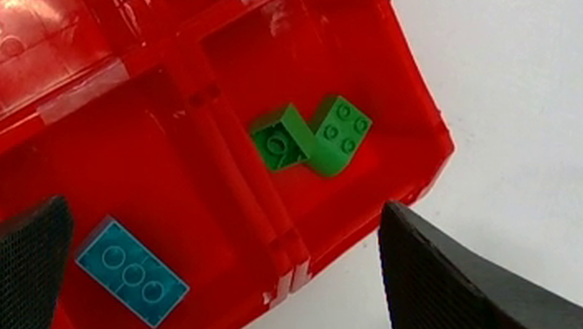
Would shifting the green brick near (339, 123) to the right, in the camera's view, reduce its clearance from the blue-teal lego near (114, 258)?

No.

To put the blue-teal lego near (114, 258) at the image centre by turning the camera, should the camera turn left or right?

Left.

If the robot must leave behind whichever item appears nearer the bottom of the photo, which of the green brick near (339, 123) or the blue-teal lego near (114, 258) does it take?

The green brick.

